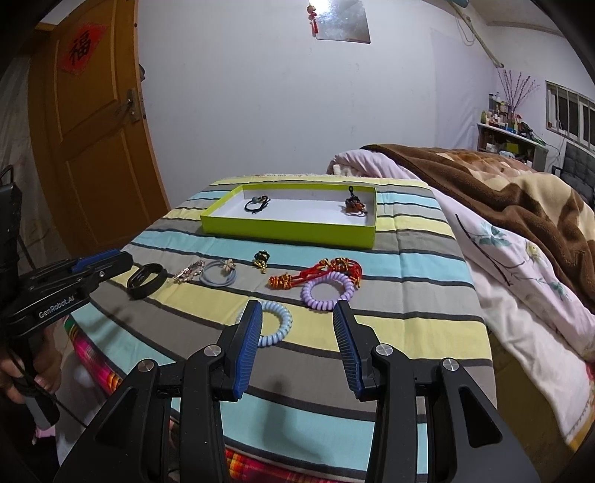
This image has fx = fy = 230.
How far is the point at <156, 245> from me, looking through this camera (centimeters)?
36.2

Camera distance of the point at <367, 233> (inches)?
11.0

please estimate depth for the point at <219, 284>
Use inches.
10.5

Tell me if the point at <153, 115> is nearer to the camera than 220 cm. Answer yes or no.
Yes

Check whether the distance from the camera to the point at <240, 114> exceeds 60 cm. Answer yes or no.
Yes

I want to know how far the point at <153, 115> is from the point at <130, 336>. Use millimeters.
1432

